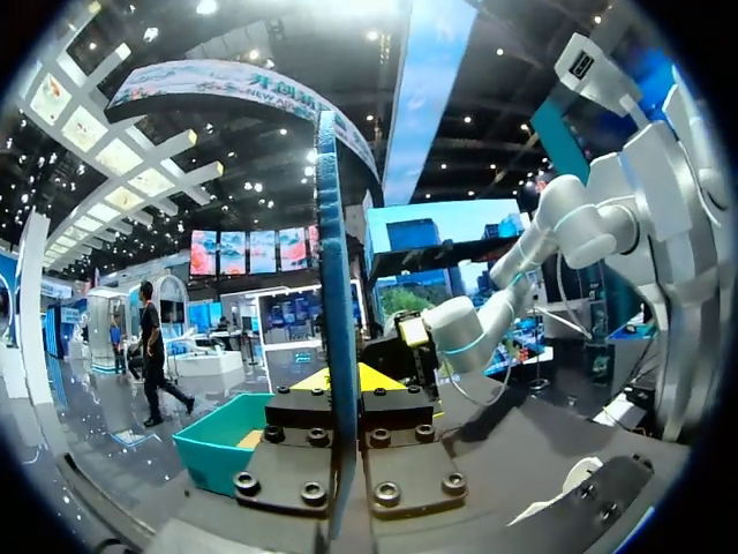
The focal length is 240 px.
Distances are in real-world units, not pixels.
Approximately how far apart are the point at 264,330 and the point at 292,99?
553.9 centimetres

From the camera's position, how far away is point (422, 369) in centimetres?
31.3

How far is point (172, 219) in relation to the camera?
574.6cm

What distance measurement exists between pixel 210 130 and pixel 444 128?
17.135 ft

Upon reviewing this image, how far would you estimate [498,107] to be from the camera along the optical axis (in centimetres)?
392.3

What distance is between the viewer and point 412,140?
14.744 ft

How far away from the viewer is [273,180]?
5623 mm

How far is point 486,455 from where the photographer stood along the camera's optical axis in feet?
1.202

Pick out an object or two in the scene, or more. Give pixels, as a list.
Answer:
- insole [336, 290]

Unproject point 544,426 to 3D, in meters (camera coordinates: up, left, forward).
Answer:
(-0.358, -0.437, 0.372)

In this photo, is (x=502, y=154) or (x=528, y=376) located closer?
(x=528, y=376)

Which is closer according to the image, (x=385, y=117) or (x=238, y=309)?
(x=385, y=117)

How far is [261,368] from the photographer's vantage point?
5292 mm

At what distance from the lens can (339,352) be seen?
0.213ft

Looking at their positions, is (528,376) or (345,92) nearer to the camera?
(528,376)

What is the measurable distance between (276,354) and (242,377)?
1.315 metres

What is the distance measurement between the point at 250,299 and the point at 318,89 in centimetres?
556.1

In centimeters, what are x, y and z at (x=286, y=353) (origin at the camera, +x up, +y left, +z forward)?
(-194.0, 188.2, 572.4)
